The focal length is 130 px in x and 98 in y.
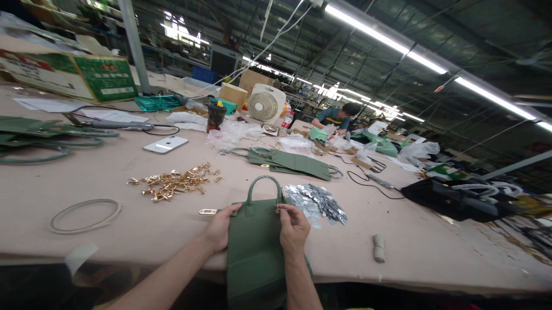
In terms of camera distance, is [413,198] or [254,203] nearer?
[254,203]

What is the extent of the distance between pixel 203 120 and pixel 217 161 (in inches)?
14.19

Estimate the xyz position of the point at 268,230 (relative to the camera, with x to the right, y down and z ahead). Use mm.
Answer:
(-29, 268, 357)

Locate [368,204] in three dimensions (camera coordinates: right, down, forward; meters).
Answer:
(0.445, 0.332, 0.667)

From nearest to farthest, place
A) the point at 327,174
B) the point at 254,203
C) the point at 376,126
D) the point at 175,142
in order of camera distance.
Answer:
the point at 254,203 → the point at 175,142 → the point at 327,174 → the point at 376,126

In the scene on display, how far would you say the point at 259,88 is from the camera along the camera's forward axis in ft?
3.403

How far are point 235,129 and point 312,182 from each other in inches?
21.44

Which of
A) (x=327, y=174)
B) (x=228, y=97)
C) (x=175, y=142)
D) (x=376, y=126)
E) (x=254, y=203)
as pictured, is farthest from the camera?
(x=376, y=126)

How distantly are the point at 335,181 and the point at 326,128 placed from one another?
27.83 inches

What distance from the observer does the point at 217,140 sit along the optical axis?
66.4cm

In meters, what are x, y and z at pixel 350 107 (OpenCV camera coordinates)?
(0.856, -0.744, 1.612)

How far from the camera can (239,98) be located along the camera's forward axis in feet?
3.681

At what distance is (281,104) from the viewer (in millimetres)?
1045

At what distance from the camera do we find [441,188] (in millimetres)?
782

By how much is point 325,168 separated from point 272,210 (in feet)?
1.686

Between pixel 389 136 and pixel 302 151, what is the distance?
2.304m

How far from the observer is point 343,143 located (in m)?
1.262

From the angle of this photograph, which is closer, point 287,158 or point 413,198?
point 287,158

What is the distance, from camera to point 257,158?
64.1cm

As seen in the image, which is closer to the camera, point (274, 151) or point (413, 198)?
point (274, 151)

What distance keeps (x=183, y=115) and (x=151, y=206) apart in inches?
23.39

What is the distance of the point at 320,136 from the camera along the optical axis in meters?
1.077

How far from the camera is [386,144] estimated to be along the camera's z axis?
1.729 m
